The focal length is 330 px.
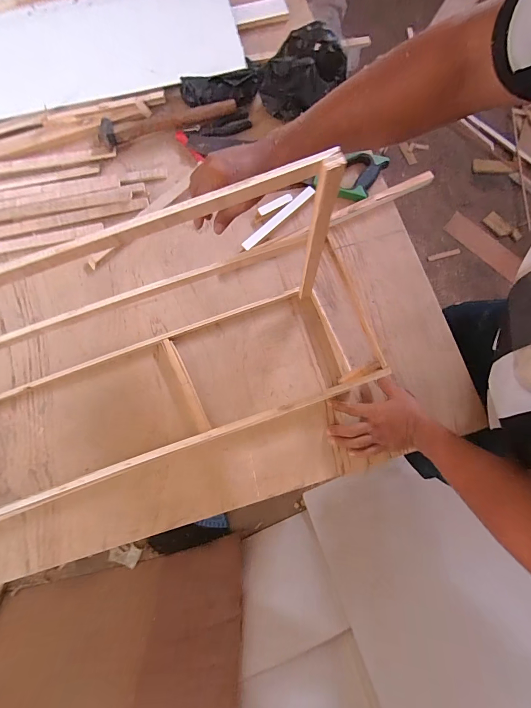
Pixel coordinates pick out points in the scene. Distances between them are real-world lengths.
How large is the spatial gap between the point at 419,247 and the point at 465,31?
1.278m

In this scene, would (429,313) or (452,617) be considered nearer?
(429,313)

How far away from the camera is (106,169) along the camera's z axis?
72.8cm

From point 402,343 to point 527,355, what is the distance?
32.4cm

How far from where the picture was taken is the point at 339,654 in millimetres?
839

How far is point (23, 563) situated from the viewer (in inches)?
23.11

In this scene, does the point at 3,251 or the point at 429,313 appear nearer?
the point at 429,313

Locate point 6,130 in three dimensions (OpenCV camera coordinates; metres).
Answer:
(-0.575, -0.503, 0.736)

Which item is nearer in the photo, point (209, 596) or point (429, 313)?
point (429, 313)

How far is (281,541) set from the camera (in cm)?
114.7

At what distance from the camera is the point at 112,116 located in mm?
737

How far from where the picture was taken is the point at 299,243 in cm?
67.4

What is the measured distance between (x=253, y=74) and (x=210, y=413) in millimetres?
750

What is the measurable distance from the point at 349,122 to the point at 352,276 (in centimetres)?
32.3

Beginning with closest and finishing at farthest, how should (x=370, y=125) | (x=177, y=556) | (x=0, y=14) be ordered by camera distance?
(x=370, y=125), (x=0, y=14), (x=177, y=556)

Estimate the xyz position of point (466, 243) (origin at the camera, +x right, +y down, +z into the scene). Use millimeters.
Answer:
(930, -514, 1450)

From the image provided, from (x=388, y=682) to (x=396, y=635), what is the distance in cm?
10.3

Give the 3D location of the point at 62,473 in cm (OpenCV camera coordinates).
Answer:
(-36.6, 21.5, 61.1)

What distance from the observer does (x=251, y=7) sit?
0.798m

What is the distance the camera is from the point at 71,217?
70.6cm

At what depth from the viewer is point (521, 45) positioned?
0.836 feet

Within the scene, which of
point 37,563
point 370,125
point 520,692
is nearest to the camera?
point 370,125

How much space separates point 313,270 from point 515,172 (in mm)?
1628
